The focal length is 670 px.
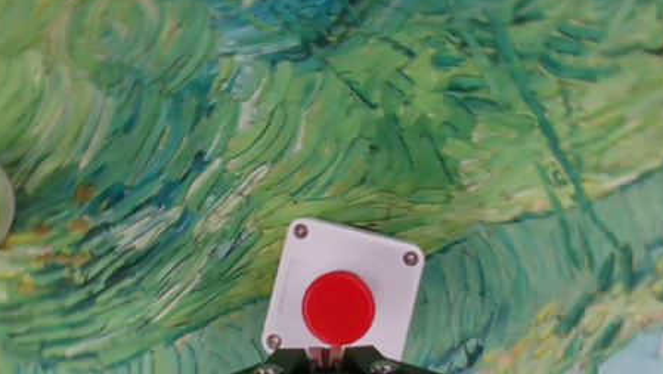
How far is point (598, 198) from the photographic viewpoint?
0.396m

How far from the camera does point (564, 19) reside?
1.311 feet

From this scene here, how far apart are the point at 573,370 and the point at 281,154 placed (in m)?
0.217

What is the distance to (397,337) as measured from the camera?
338 millimetres

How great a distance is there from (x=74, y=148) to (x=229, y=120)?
0.102 m

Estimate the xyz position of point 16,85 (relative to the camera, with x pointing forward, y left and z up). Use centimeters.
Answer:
(43.0, 20.2, 6.5)

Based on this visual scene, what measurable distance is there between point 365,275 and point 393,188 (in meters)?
0.084

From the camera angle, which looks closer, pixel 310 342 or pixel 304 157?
pixel 310 342

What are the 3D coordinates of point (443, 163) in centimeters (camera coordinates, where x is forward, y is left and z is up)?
(40.5, -6.8, 1.4)

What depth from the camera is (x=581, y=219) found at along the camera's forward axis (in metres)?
0.397

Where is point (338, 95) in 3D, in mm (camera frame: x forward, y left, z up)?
(411, -5, 56)

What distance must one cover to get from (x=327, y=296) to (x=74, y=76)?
232 millimetres

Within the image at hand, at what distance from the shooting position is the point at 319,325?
1.027ft

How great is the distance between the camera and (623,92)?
15.57 inches

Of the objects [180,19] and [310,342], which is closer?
[310,342]

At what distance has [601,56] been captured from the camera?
1.303 feet

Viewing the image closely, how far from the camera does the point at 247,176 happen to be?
16.33 inches

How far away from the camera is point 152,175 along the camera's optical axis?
16.56 inches

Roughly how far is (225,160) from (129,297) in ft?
0.346

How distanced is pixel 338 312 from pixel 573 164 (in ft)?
0.587
